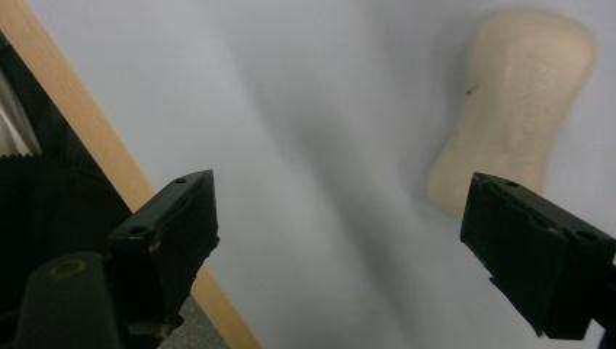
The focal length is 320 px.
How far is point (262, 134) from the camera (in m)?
0.165
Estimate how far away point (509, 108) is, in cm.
12.8
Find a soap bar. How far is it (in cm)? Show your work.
Location: (533, 47)
Edge pixels: (465, 100), (556, 133)
Size in the image = sqrt((556 - 465)**2 + (133 - 100)**2) = 97 px
Actual size ~ 3.9 cm
Depth = focal length * actual size / size in the image = 320 * 3.9 / 97 = 12.9 cm
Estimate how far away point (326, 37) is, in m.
0.153
